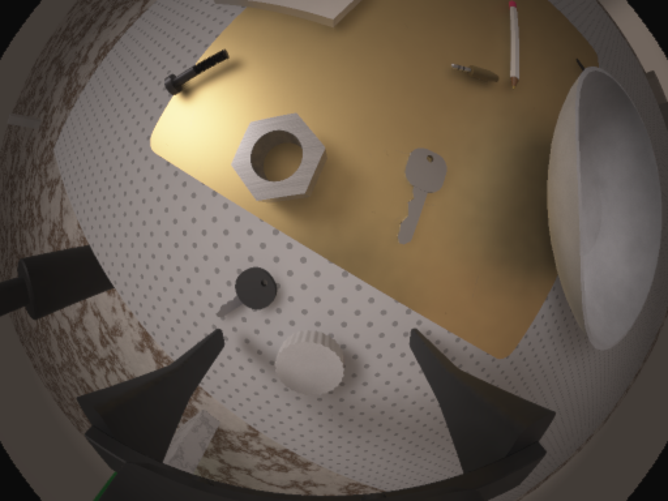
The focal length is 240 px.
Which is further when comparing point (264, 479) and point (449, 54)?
point (264, 479)

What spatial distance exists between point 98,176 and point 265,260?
166 mm

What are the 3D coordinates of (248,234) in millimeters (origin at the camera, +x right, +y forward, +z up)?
(-47, 125, 9)

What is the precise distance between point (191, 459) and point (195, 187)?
114.0cm

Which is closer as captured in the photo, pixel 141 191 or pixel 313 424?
pixel 141 191

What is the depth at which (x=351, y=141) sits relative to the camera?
0.382 feet

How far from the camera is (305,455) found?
151mm

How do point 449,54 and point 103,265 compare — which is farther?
point 103,265

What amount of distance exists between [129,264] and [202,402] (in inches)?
44.75

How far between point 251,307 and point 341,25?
18.3 cm

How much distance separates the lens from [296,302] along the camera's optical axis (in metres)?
0.130

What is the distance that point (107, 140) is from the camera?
0.378 ft

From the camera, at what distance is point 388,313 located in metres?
0.130

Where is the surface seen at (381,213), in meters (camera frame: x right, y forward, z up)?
(0.025, 0.122, 0.019)

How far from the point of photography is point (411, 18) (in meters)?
0.101

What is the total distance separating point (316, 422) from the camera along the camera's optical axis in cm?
14.4

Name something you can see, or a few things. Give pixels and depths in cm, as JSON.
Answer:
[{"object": "bowl", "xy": [592, 209], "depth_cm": 11.3}, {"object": "plug", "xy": [478, 72], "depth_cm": 10.0}, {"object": "nut", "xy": [260, 148], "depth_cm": 10.6}, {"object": "key", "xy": [251, 291], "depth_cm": 12.5}, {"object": "cap", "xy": [309, 363], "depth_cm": 12.1}, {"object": "bolt", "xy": [176, 82], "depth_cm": 10.1}]

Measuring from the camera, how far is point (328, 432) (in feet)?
0.477
